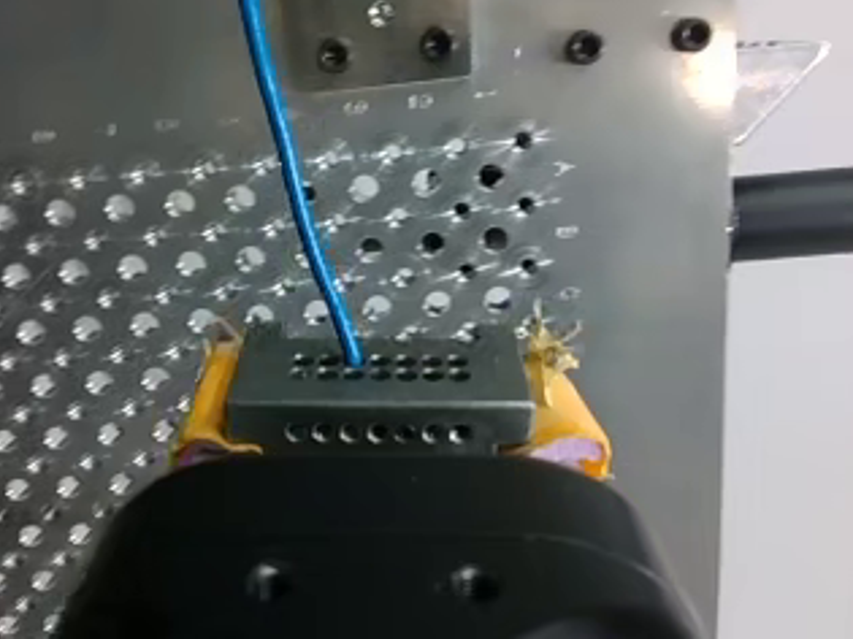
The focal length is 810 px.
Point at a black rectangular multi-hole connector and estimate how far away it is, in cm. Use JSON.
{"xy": [431, 399], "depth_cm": 11.2}
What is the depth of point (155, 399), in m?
0.289
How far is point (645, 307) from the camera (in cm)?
28.6
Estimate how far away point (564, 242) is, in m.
0.281
